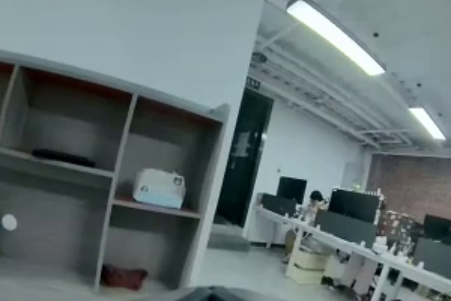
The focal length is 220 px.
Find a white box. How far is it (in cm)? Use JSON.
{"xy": [160, 191], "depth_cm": 59.7}
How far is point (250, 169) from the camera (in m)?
3.813
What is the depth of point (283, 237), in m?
3.994
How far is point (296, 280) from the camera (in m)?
2.651
